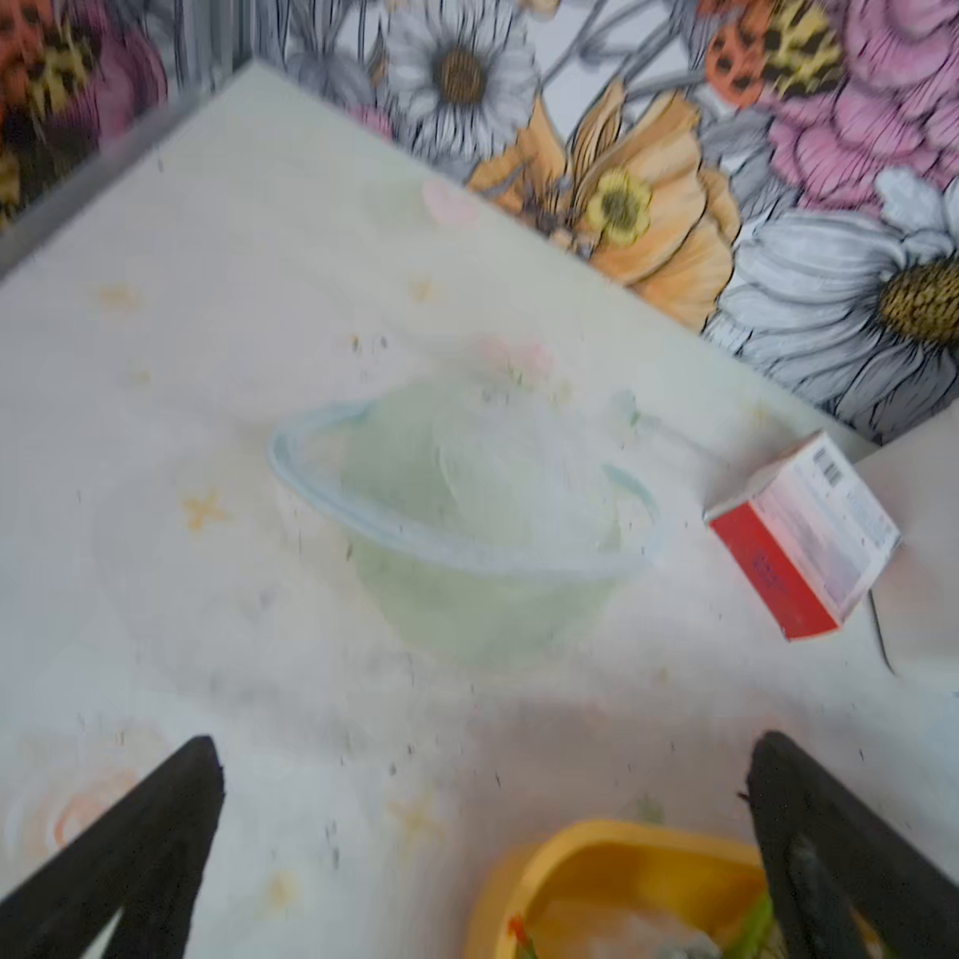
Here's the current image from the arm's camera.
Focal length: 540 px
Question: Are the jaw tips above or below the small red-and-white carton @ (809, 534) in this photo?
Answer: below

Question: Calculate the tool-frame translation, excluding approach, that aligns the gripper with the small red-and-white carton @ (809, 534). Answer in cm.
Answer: 23.4 to the right / 13.4 down

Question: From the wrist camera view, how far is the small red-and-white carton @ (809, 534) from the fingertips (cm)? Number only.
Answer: 38.1

